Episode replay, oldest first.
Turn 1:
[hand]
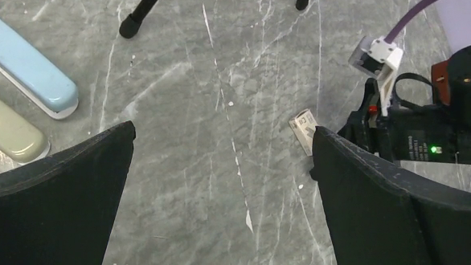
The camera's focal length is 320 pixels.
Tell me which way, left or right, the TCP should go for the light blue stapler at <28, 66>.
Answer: Easy: left.
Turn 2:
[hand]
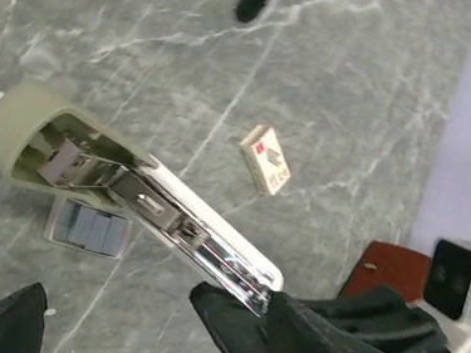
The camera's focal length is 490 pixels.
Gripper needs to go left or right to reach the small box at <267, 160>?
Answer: Should be right.
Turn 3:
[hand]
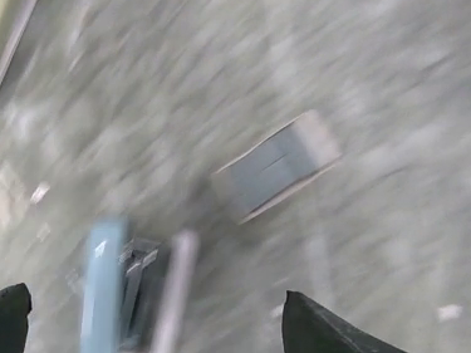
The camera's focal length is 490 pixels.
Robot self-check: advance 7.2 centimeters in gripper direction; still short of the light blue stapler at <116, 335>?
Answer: No
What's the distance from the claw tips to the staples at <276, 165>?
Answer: I estimate 13.9 centimeters.
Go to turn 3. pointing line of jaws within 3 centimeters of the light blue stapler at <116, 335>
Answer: No
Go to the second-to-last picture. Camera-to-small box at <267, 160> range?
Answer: Estimated at 42.5 centimeters.
